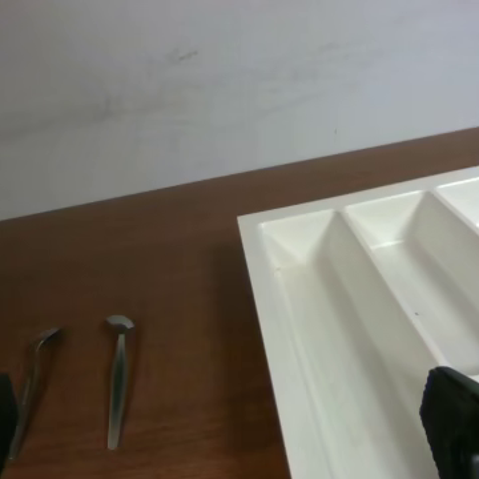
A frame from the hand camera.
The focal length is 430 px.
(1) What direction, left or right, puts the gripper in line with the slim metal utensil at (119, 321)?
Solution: Left for the slim metal utensil at (119, 321).
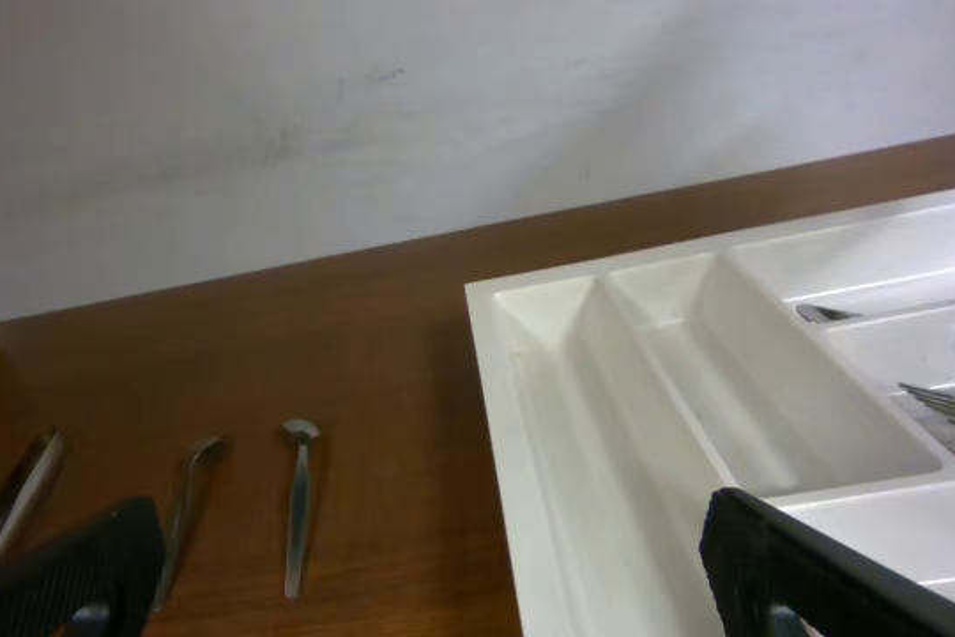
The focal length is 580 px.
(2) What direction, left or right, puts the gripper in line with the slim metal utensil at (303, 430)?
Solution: Left for the slim metal utensil at (303, 430).
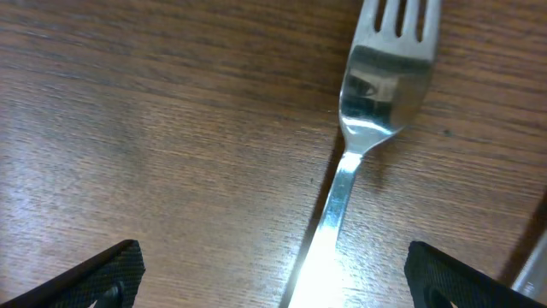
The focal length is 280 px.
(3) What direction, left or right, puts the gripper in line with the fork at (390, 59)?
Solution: Right for the fork at (390, 59).
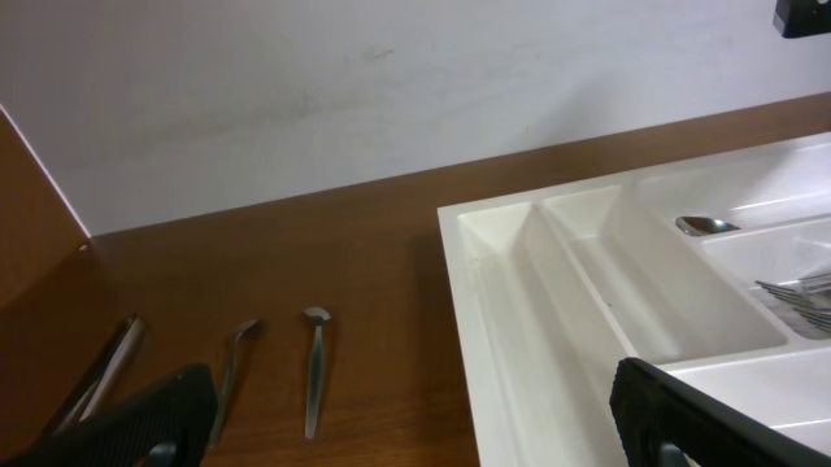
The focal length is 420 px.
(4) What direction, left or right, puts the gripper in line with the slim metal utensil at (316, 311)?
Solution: Left for the slim metal utensil at (316, 311).
